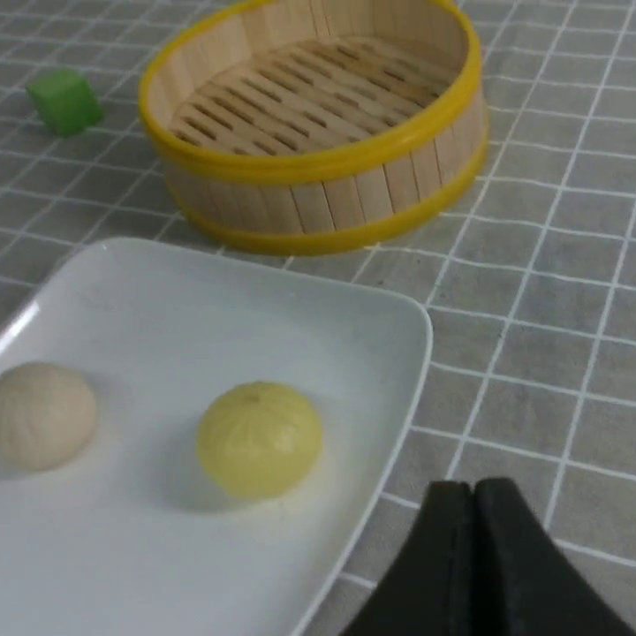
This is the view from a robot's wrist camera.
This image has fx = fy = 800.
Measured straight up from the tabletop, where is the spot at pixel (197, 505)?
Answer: 0.0 cm
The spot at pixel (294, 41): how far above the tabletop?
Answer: 3.5 cm
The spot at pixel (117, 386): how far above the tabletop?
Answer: 0.0 cm
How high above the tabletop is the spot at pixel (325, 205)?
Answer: 3.6 cm
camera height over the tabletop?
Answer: 30.9 cm
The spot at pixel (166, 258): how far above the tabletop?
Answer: 1.8 cm
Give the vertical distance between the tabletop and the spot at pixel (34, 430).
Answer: 2.7 cm
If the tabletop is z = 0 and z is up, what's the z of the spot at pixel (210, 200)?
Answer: 3.5 cm
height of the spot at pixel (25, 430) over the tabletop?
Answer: 2.8 cm
